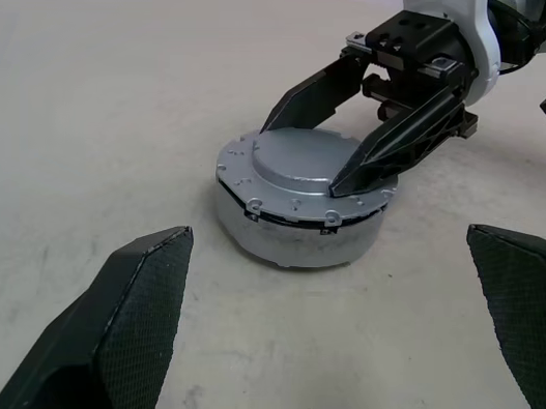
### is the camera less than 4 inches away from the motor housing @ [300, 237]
No

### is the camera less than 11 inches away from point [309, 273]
Yes

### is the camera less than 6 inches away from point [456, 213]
No

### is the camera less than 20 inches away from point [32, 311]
Yes

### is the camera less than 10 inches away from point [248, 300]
Yes

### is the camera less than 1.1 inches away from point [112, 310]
No

